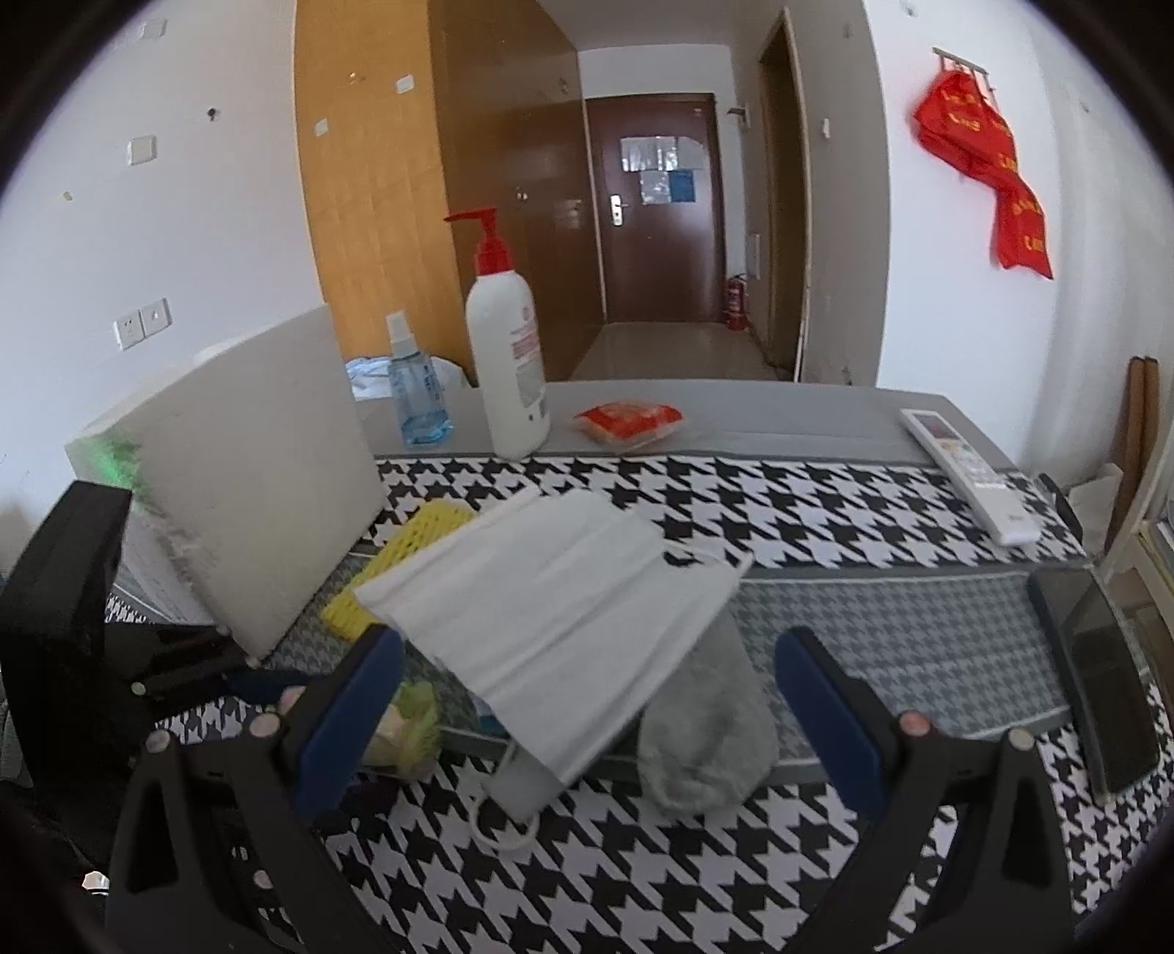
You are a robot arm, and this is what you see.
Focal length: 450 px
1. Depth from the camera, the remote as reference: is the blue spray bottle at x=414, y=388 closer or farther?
farther
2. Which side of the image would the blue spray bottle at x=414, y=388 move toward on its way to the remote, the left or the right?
right
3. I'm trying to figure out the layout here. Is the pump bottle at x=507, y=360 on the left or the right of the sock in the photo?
left
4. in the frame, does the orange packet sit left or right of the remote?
left
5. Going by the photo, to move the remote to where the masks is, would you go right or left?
left
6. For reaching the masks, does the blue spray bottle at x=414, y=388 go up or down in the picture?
down
